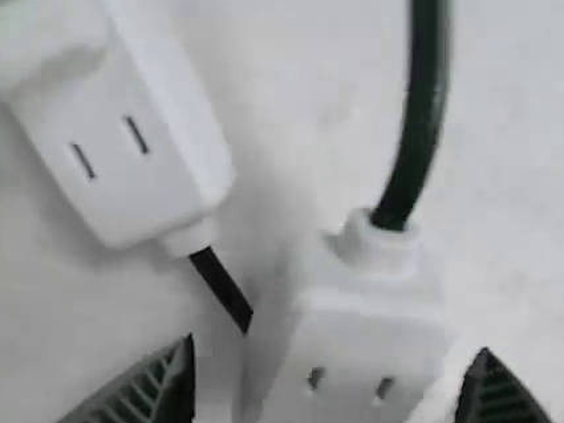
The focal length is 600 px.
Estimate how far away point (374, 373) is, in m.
0.09
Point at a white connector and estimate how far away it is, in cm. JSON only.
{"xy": [82, 57], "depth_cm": 9.9}
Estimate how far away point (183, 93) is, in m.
0.11
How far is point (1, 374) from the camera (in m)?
0.14
